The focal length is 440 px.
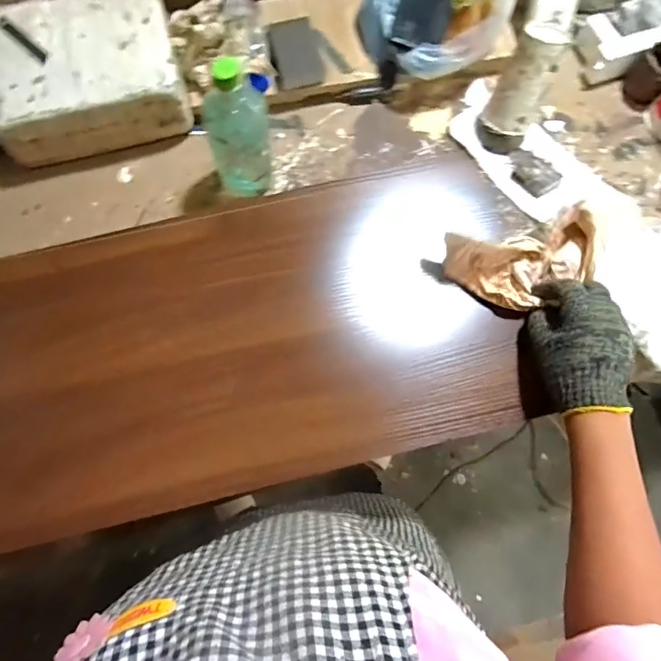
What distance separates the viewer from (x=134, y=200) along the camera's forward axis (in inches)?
26.04

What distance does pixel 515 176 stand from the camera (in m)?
0.714

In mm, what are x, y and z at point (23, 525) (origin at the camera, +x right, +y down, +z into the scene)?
(-324, 205, 445)

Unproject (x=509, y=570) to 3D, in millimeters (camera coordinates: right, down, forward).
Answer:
(532, 720, 1342)

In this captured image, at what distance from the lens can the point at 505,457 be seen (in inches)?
55.32

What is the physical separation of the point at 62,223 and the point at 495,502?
138.4cm

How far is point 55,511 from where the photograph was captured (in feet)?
1.486

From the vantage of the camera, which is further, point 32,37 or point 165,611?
point 32,37

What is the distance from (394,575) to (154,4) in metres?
0.751

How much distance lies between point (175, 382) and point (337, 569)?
29.0 cm

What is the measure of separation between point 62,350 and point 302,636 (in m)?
0.425

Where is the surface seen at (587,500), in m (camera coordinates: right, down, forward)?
(0.230, 0.153, 0.408)

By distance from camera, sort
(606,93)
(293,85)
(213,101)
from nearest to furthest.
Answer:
(213,101) → (293,85) → (606,93)

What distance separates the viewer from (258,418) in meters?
0.525

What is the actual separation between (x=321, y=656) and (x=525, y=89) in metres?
0.727

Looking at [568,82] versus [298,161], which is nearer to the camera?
[298,161]

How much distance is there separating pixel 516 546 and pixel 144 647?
1362mm

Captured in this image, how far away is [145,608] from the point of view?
27.2 centimetres

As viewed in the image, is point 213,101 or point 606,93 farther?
point 606,93

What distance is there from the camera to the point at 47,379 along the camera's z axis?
1.617 feet

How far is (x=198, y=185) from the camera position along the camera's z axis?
26.31 inches

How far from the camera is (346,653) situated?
0.222 meters

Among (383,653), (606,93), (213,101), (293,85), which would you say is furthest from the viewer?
(606,93)
